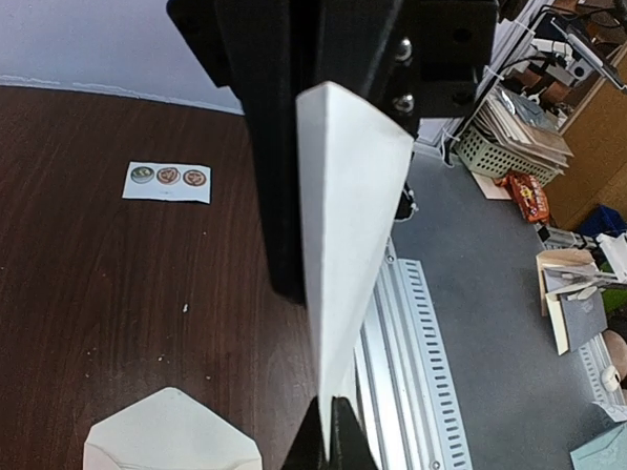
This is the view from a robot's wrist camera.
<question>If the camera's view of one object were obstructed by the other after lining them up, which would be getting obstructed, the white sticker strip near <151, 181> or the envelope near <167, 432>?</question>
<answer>the white sticker strip</answer>
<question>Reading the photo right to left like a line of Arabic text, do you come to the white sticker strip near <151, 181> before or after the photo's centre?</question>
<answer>after</answer>
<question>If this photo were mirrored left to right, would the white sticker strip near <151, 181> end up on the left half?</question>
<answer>no</answer>
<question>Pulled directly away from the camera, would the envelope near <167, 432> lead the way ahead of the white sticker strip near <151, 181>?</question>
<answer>no</answer>
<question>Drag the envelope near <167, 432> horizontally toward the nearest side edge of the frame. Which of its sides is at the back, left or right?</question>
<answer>right</answer>
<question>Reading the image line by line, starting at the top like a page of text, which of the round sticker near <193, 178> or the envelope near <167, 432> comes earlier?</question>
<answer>the round sticker</answer>
